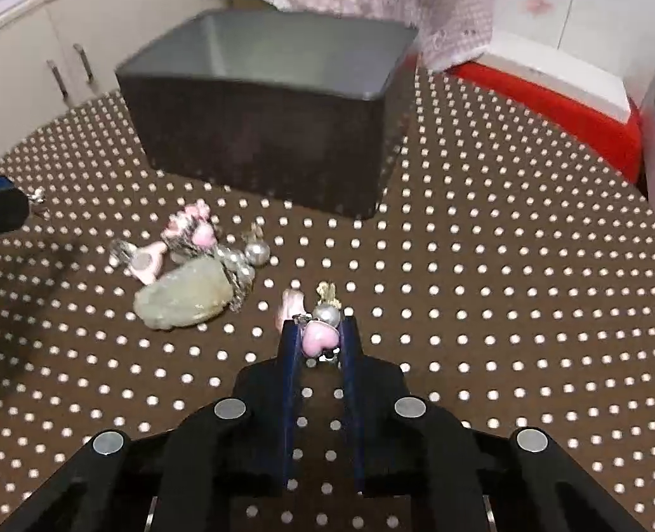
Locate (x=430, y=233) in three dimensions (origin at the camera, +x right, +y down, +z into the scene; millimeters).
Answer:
(50, -15, 184)

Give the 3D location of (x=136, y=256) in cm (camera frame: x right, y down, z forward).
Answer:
(-9.1, -0.3, 17.2)

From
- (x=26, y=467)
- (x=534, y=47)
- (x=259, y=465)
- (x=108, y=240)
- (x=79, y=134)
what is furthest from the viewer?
(x=534, y=47)

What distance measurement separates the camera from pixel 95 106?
27.3cm

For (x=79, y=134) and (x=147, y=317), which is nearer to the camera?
(x=147, y=317)

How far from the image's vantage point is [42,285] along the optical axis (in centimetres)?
16.9

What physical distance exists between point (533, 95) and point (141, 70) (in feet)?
3.798

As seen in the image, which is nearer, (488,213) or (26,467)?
(26,467)

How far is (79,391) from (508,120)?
29.9cm

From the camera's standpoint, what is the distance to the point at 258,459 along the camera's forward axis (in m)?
0.069

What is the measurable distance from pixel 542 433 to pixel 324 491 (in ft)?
0.265

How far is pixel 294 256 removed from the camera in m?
0.178

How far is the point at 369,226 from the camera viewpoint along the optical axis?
0.188m

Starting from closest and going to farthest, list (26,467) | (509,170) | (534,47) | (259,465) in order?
(259,465) < (26,467) < (509,170) < (534,47)

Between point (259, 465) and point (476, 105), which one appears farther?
point (476, 105)

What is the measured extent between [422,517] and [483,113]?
261 millimetres

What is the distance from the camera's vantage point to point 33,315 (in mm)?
158

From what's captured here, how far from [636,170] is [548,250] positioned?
45.76 inches

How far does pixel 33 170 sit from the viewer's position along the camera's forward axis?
22.6 cm

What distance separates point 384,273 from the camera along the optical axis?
0.172 metres

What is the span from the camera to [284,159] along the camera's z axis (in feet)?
0.574

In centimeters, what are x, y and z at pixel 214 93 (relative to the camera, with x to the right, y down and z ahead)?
(-5.0, -7.6, 15.6)

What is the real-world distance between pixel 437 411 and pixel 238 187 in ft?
0.529
